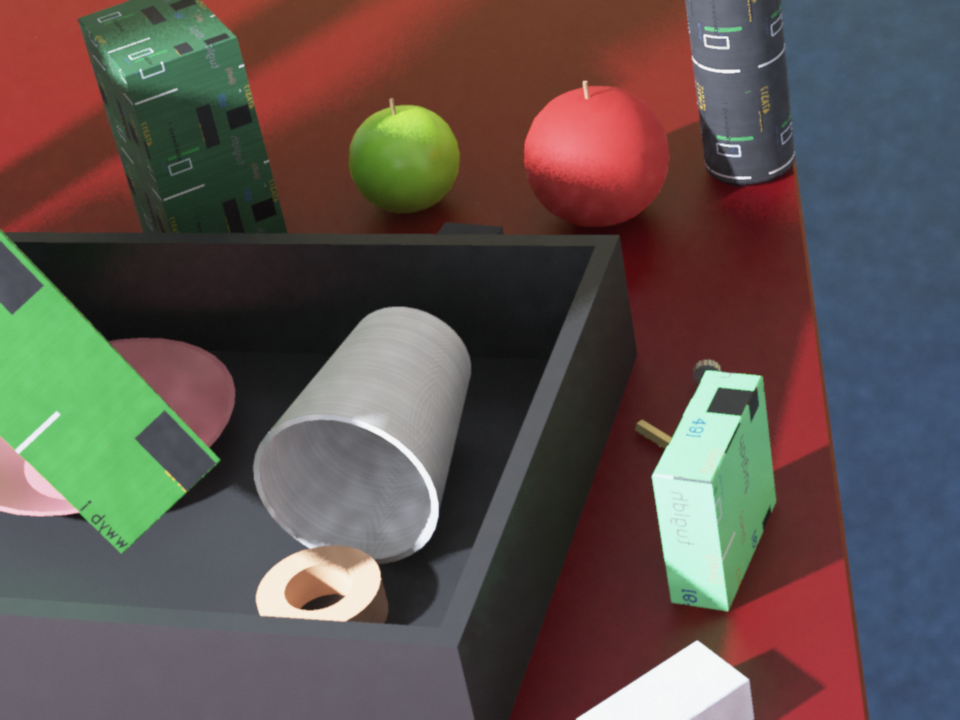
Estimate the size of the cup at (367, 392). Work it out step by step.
True size: about 11.9 cm
Opposite edges: (333, 544), (387, 308)
Apparent size = sqrt((387 - 333)^2 + (544 - 308)^2) = 242 px
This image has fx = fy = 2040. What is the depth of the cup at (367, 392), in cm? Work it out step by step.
Distance from the camera = focal length * true size / apparent size = 2040 * 11.9 / 242 = 100.3 cm
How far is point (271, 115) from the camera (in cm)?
137.3
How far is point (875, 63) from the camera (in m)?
3.011
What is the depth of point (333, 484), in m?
0.996
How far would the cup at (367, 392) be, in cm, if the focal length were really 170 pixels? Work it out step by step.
Distance from the camera = focal length * true size / apparent size = 170 * 11.9 / 242 = 8.4 cm
